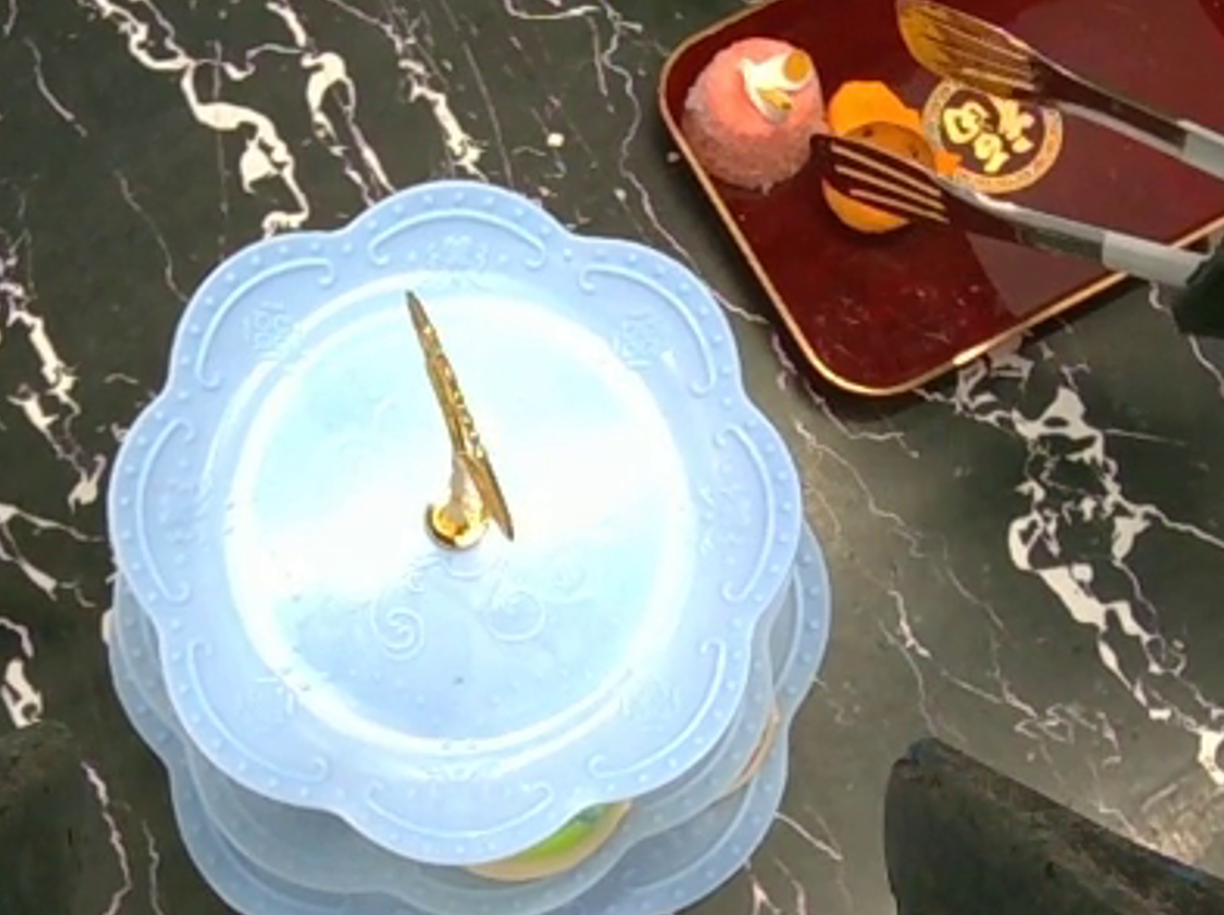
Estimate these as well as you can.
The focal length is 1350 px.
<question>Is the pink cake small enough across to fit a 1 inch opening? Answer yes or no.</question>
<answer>no</answer>
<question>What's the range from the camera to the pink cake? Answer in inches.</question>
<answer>20.3</answer>
